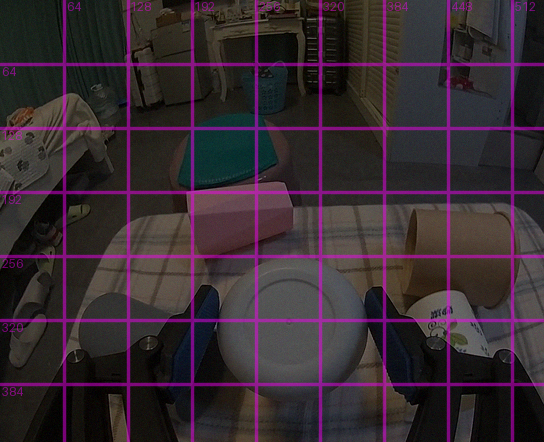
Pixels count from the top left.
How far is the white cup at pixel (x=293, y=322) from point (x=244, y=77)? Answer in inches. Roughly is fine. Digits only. 75
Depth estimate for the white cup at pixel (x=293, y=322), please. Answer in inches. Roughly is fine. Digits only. 4
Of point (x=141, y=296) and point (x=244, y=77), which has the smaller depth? point (x=141, y=296)
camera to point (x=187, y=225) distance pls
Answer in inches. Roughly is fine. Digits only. 12
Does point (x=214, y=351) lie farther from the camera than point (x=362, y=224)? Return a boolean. false
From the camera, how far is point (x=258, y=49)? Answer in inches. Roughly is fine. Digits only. 82
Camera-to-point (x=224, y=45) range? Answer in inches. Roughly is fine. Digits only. 81
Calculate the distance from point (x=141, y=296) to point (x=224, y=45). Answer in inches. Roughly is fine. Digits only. 98
